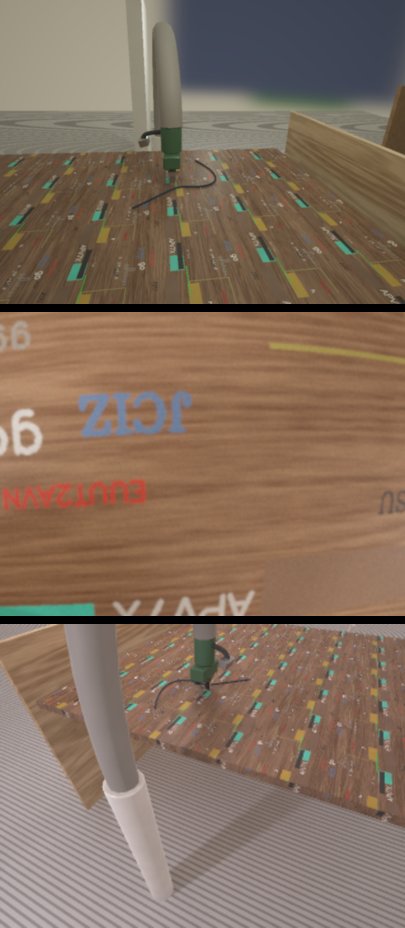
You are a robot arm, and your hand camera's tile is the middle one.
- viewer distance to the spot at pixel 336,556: 14cm
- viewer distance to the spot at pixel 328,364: 12cm
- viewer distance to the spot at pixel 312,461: 13cm
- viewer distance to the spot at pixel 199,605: 13cm
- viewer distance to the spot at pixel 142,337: 11cm
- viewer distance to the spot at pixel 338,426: 13cm
